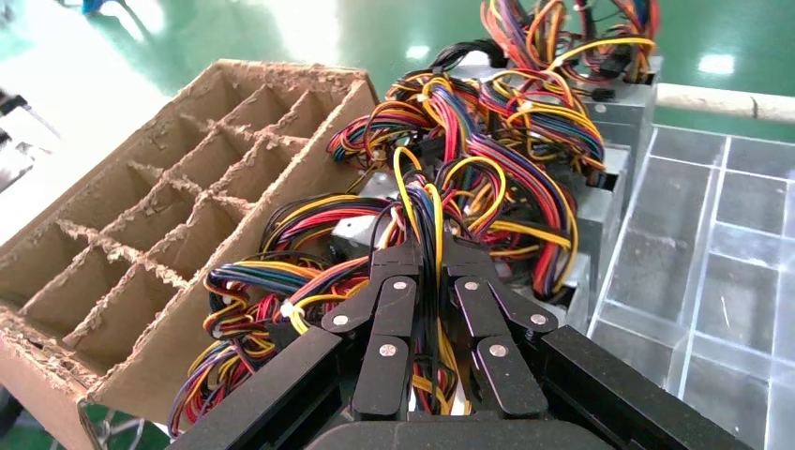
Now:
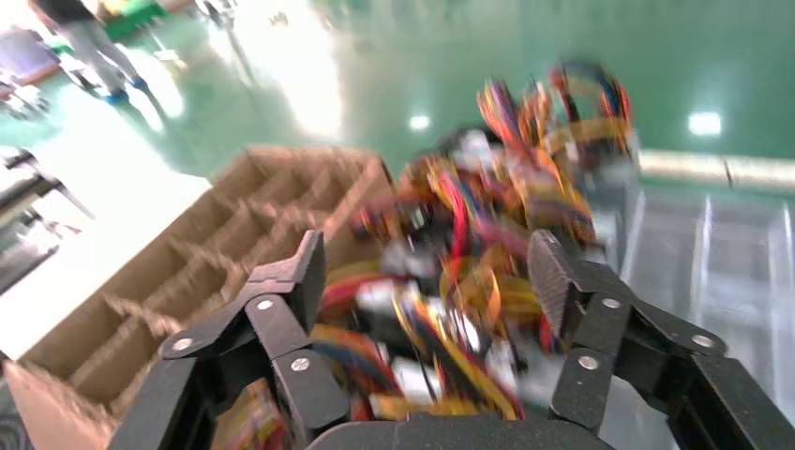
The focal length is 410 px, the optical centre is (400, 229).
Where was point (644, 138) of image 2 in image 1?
[663, 69]
